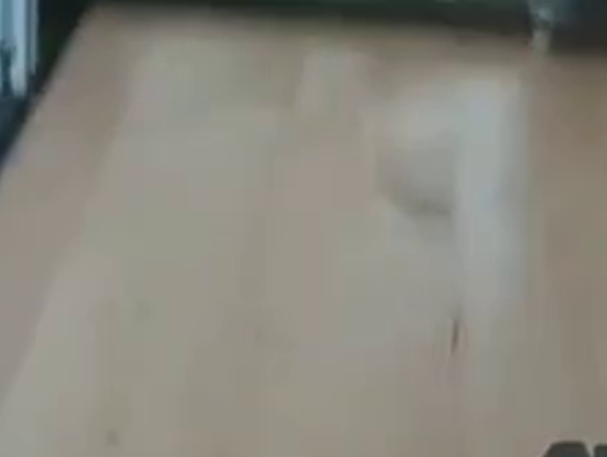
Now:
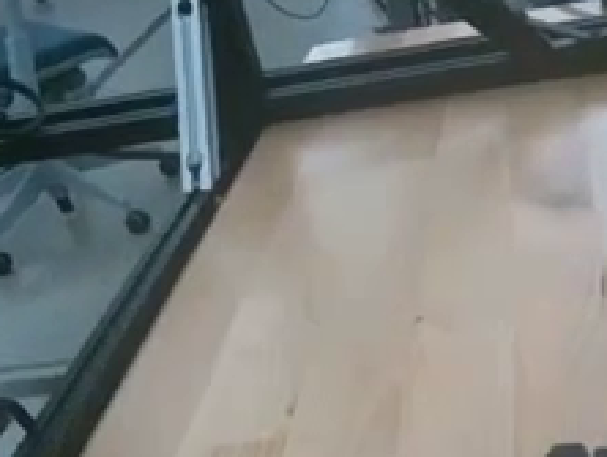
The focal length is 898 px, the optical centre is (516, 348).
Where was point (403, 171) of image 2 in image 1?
[253, 117]
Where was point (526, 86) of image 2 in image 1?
[398, 28]
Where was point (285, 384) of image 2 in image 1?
[106, 397]
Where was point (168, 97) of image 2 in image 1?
out of view
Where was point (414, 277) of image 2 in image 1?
[258, 275]
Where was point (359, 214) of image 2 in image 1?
[199, 168]
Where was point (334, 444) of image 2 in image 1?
out of view
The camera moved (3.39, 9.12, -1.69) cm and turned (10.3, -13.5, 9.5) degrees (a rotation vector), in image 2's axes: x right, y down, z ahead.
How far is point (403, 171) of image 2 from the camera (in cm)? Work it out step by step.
Match in image 1: (253, 117)
Lens distortion: small
Corrected for the turn = (253, 117) rotated by (-10.3, 13.5, -9.5) degrees = (456, 315)
Shift in y = 315 - 171 = 144 px
Pixels from centre = 315 - 348 = -33 px
Depth = (focal length * move down - pixels from centre * move ahead) / shift = (898 * 9.12 - (-33) * (-1.69)) / 144 = (8189.76 - 55.77) / 144 = 8133.99 / 144 = 56.5 cm
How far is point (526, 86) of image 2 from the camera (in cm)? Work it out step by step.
Match in image 1: (398, 28)
Lens distortion: small
Corrected for the turn = (398, 28) rotated by (-10.3, 13.5, -9.5) degrees = (575, 208)
Shift in y = 208 - 86 = 122 px
Pixels from centre = 208 - 348 = -140 px
Depth = (focal length * move down - pixels from centre * move ahead) / shift = (898 * 9.12 - (-140) * (-1.69)) / 122 = (8189.76 - 236.6) / 122 = 7953.16 / 122 = 65.2 cm
